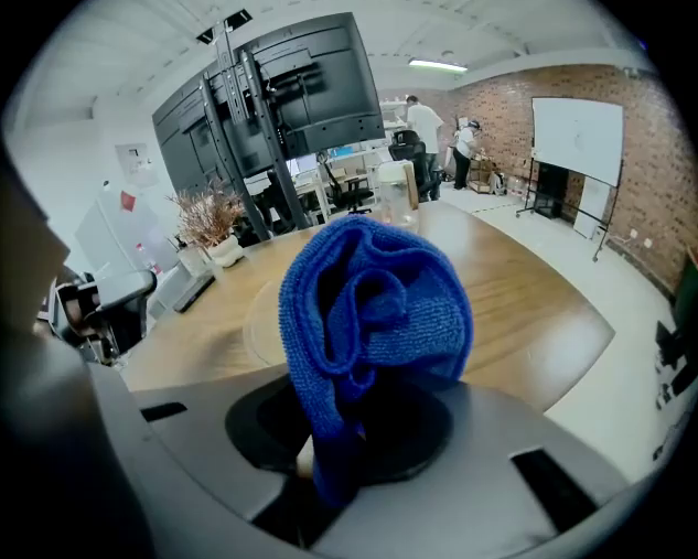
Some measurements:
Need depth of the point at (453,328) from the camera. In inches, please. -> 2.7 in
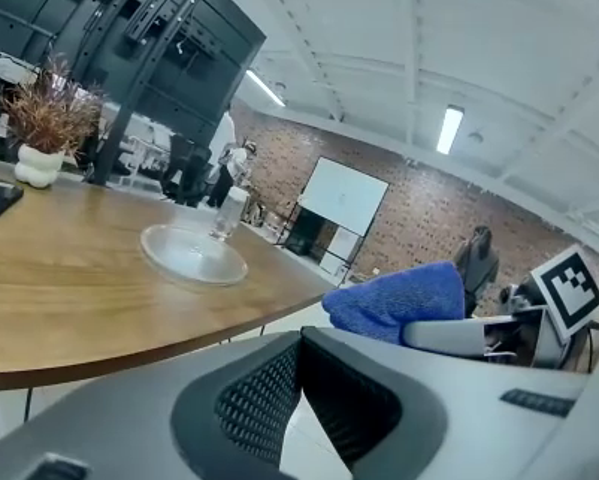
Need depth of the point at (124,90) from the camera. In inches, please. -> 22.9 in
